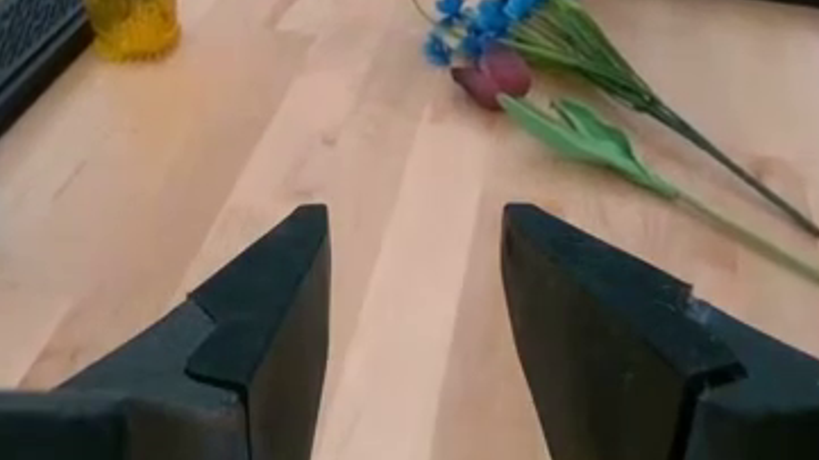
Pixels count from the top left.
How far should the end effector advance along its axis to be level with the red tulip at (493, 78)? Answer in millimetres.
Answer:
370 mm along the approach axis.
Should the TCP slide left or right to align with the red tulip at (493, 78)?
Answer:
Looks like right.
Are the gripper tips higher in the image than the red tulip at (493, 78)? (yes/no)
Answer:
No.
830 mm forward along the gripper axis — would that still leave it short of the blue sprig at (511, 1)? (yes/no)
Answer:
no
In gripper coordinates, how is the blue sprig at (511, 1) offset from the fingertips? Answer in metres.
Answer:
Using the gripper's own axes, the move from the fingertips to the blue sprig at (511, 1) is 0.10 m to the right, 0.04 m down and 0.42 m forward.
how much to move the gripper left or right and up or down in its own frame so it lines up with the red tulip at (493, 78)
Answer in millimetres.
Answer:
To center the red tulip at (493, 78) on the tool axis, the gripper moves 83 mm to the right and 83 mm down.
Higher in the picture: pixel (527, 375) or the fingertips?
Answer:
In the picture, the fingertips appear higher than pixel (527, 375).
